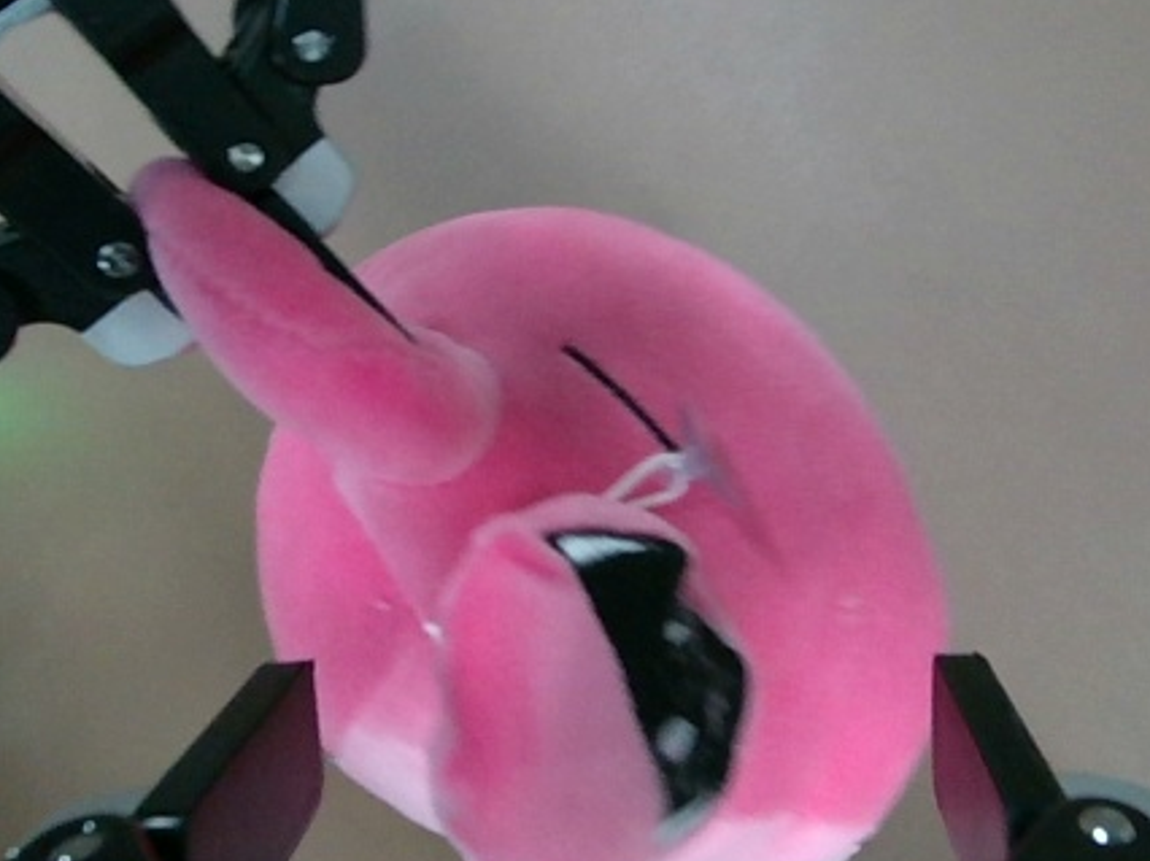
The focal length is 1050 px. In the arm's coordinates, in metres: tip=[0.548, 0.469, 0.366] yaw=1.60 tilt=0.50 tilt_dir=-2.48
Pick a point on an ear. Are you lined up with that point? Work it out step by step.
Ear: at (403, 411)
Going straight down, the gripper lands at: (640, 673)
Offset right in the image ≈ -0.036 m
Offset up in the image ≈ 0.042 m
Image right, in the arm's axes = (cos(yaw), sin(yaw)) = (cos(1.60), sin(1.60)) = (-0.029, 1.000)
Image up, in the arm's axes = (-sin(yaw), cos(yaw)) = (-1.000, -0.029)
Move = offset right · image right + offset up · image up = -0.036 · (-0.029, 1.000) + 0.042 · (-1.000, -0.029) = (-0.041, -0.037) m
Target = tip + move = (0.548, 0.469) + (-0.041, -0.037) = (0.507, 0.432) m
Distance to move = √((-0.041)² + (-0.037)²) = 0.055 m
Lined up (within 0.02 m)? 0.055 ≥ 0.02, so no
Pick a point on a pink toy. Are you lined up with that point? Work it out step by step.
Pink toy: at (600, 576)
Going straight down, the gripper lands at: (640, 673)
Offset right in the image ≈ -0.006 m
Offset up in the image ≈ 0.015 m
Image right, in the arm's axes = (cos(yaw), sin(yaw)) = (cos(1.60), sin(1.60)) = (-0.029, 1.000)
Image up, in the arm's axes = (-sin(yaw), cos(yaw)) = (-1.000, -0.029)
Move = offset right · image right + offset up · image up = -0.006 · (-0.029, 1.000) + 0.015 · (-1.000, -0.029) = (-0.015, -0.006) m
Target = tip + move = (0.548, 0.469) + (-0.015, -0.006) = (0.533, 0.463) m
Distance to move = √((-0.015)² + (-0.006)²) = 0.016 m
Lined up (within 0.02 m)? 0.016 < 0.02, so yes
